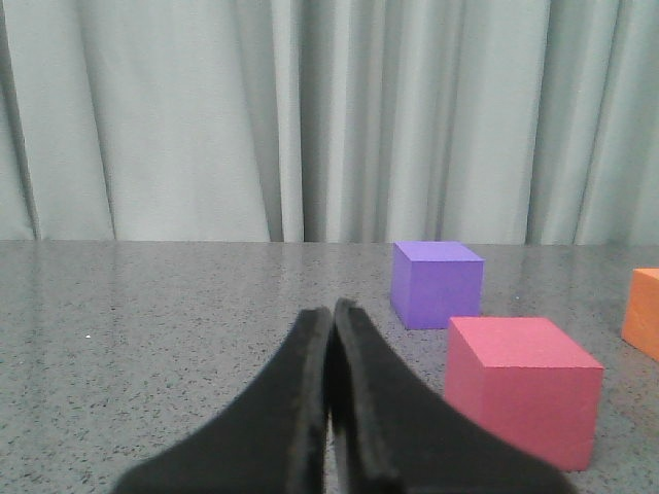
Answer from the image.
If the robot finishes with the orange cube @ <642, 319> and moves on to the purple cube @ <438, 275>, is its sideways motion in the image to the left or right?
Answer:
left
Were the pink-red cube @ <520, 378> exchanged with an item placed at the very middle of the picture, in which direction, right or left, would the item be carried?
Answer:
right
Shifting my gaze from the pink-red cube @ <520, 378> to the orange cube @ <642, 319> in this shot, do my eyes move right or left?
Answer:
right
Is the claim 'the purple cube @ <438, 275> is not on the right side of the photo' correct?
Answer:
no
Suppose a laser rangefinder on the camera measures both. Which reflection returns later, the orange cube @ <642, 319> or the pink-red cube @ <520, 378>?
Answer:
the orange cube
